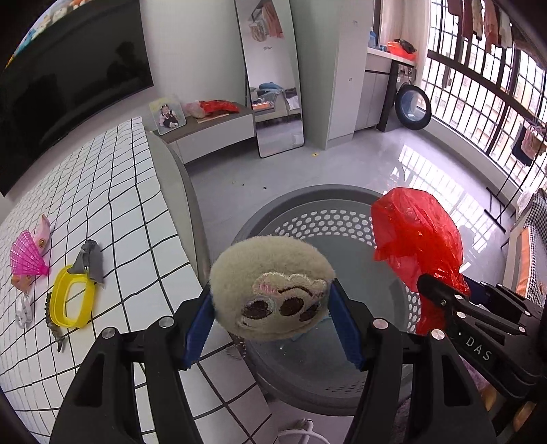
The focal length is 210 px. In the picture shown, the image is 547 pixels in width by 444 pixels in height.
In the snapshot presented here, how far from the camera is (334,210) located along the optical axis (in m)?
0.287

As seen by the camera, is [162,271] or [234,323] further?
[162,271]

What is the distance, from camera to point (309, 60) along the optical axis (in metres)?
1.138

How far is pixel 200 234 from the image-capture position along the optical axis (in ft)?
0.676

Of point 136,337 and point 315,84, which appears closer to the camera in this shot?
point 136,337

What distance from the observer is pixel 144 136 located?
0.346 m

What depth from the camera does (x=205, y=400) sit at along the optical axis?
10.4cm

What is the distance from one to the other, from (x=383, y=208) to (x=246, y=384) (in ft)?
0.585

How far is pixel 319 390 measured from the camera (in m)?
0.147

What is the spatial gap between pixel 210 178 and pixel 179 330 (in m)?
1.440

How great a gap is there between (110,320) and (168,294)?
0.231 ft

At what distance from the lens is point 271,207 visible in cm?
24.3

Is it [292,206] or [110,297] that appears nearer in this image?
[110,297]

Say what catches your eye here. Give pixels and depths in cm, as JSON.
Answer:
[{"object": "grey perforated plastic basket", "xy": [328, 222], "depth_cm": 30.3}]

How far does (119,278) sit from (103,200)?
153 mm

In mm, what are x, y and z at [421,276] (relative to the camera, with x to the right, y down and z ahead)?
(123, 40, 140)

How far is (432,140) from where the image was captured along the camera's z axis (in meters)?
1.939

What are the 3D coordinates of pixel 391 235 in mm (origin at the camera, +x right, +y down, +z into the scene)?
(103, 6, 164)
